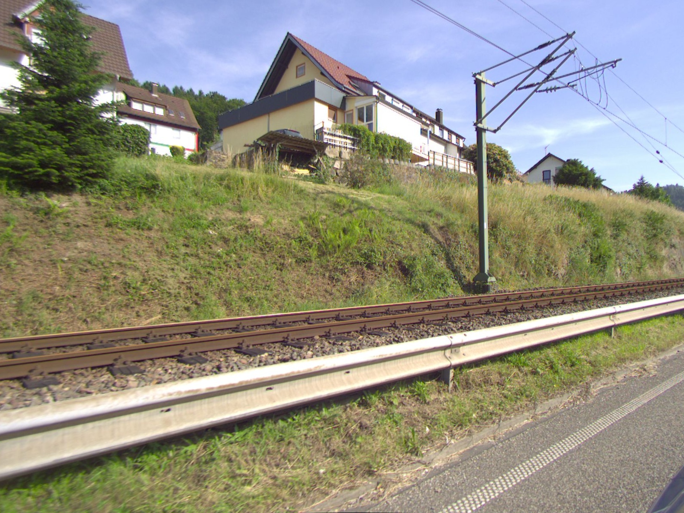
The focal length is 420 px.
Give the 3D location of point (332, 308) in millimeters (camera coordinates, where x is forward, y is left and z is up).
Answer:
(9369, 207, -1102)

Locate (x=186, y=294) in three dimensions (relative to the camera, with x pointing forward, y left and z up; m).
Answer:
(10.15, 3.66, -0.86)

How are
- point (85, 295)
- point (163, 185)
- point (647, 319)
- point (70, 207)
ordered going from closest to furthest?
point (647, 319)
point (85, 295)
point (70, 207)
point (163, 185)

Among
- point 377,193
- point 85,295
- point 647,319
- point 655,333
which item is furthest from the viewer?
point 377,193

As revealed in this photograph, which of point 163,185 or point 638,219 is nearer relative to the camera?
point 163,185

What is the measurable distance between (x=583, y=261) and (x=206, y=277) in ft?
53.5

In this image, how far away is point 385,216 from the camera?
15.5 meters

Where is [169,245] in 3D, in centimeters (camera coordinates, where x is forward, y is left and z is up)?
(1154, 459, 28)

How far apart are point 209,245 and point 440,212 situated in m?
9.11

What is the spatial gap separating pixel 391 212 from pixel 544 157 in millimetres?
54662

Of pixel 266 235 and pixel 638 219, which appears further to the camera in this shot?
pixel 638 219

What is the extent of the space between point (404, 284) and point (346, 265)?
1941 mm

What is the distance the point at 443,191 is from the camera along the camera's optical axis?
19.3 metres

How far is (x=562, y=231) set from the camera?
19.6 meters

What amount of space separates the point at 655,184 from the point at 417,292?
7895 centimetres

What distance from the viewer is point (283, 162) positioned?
20772 mm

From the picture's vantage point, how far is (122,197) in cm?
1263

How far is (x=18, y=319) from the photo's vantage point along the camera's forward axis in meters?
8.20

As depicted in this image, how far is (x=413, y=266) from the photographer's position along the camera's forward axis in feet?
44.6

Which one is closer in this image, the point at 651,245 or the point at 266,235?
the point at 266,235

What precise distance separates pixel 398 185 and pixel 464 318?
52.0 feet

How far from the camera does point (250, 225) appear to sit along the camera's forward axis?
532 inches

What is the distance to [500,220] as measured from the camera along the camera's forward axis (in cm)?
1744
